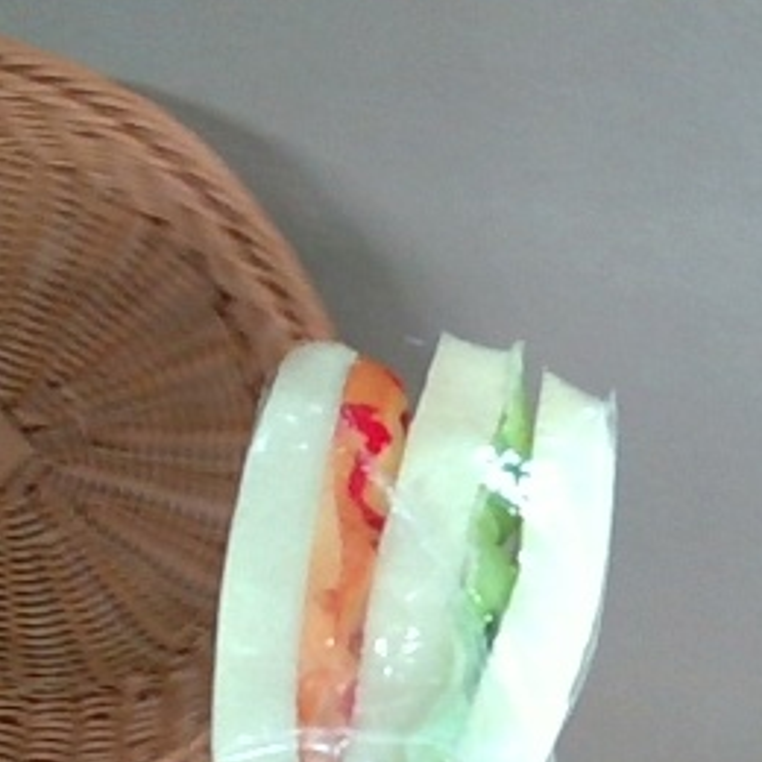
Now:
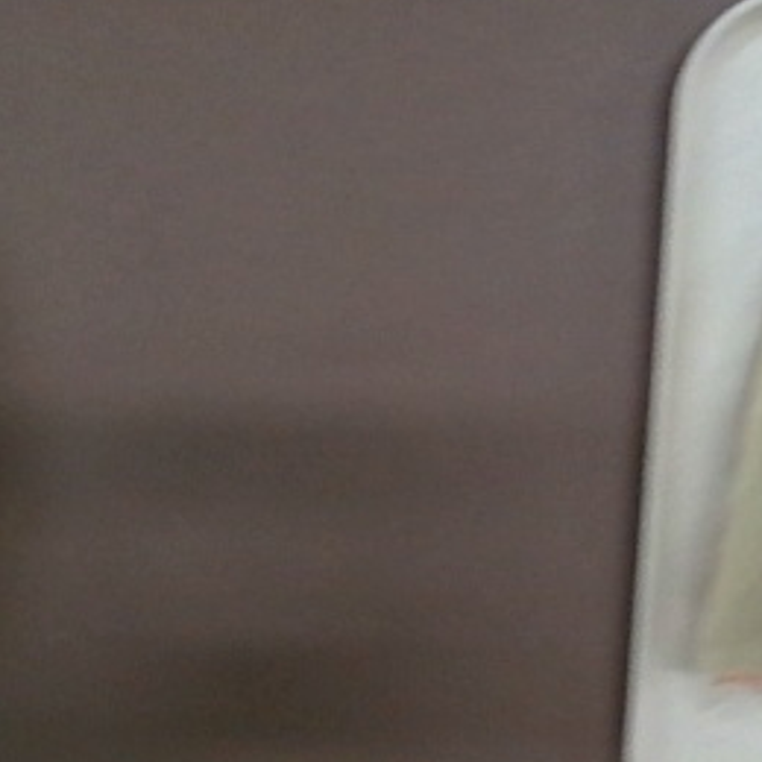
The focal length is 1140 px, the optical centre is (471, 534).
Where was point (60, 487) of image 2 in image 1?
hidden
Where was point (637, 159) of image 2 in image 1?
out of view
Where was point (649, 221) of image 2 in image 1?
out of view
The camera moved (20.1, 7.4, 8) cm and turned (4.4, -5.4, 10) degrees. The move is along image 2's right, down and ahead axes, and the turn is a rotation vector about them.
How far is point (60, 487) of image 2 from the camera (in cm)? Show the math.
Match in image 1: hidden, so can't triangulate
Depth by eye ≈ 38.0 cm
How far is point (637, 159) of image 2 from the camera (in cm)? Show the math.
Match in image 1: out of view, so can't triangulate
Depth by eye ≈ 34.1 cm
